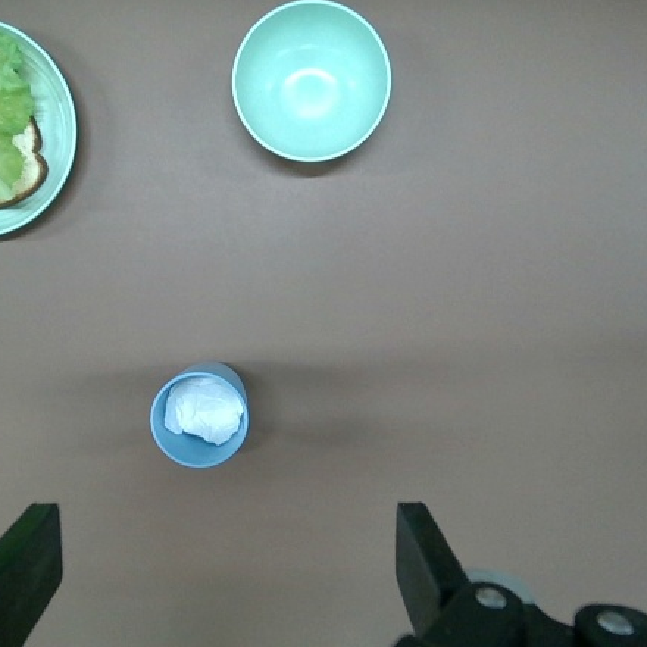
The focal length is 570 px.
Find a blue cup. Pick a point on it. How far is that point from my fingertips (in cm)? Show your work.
Where the fingertips would meet: at (230, 516), depth ≈ 16.4 cm
Blue cup: at (188, 449), depth ≈ 48.9 cm
Forward = object depth - fingertip depth = 48.9 - 16.4 = 32.5 cm
Right of the fingertips ≈ -5.6 cm
Down from the fingertips ≈ 6.5 cm
Straight-line distance = √(forward² + right² + down²) = √(32.5² + (-5.6)² + 6.5²) = 33.6 cm
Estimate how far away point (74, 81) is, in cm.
53.3
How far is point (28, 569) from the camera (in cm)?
13.0
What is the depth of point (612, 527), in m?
0.570
